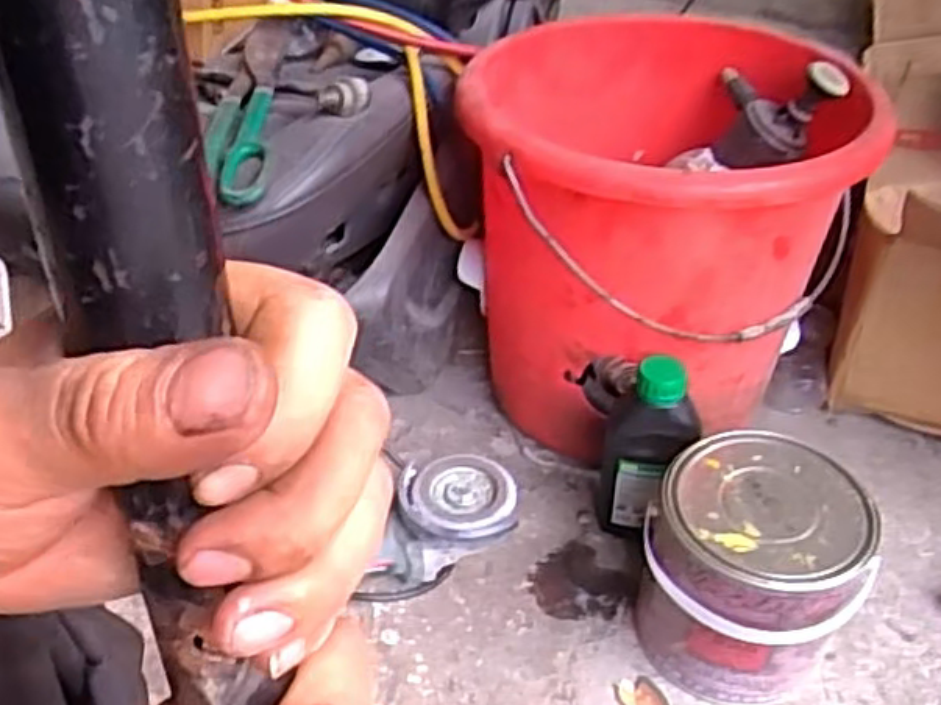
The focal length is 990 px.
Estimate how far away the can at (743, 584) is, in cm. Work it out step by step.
Opposite edges: (757, 429), (757, 704)
Physical span ~ 21.5 cm
Span in the image = 704 - 429 = 275 px
Distance = focal length * physical span / span in the image = 990 * 21.5 / 275 = 77.4 cm
